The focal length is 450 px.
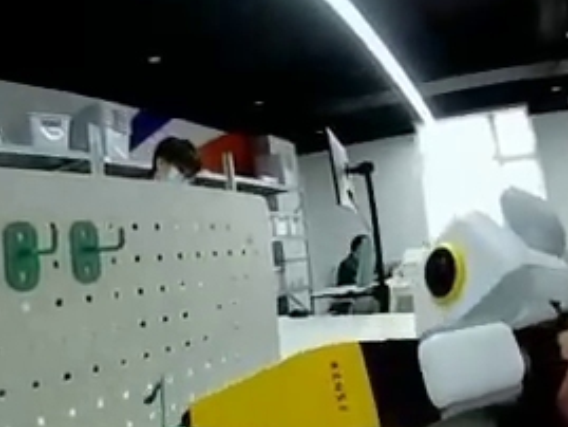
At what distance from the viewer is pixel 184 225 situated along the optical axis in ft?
1.291

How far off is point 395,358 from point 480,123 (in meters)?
6.093

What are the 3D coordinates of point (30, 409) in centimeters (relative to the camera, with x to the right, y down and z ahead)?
(-15.6, 12.3, 22.8)

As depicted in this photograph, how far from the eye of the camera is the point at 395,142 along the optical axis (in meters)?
5.769

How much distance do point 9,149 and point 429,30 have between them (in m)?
3.625

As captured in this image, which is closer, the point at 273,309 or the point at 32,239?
the point at 32,239

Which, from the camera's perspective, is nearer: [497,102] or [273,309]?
[273,309]

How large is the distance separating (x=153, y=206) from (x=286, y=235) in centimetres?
439.9

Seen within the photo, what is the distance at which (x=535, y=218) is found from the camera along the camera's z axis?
190 mm

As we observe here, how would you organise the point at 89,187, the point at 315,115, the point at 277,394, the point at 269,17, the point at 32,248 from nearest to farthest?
1. the point at 277,394
2. the point at 32,248
3. the point at 89,187
4. the point at 269,17
5. the point at 315,115

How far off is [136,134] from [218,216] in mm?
3637

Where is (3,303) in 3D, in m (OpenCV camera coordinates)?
(-0.168, 0.052, 0.226)

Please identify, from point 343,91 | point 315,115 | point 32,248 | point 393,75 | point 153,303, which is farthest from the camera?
point 315,115

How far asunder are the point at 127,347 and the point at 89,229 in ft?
0.312

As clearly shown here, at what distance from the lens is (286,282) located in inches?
179.88

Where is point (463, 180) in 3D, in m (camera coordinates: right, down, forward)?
(2.336, -0.475, 5.436)

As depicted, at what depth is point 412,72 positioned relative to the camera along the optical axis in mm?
4641

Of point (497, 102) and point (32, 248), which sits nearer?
point (32, 248)

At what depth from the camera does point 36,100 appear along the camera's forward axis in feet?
9.760

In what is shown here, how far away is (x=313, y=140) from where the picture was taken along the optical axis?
5674 mm

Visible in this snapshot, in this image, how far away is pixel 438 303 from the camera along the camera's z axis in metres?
0.196

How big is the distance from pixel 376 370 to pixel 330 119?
5.475 metres

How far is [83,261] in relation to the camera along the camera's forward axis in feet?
0.943
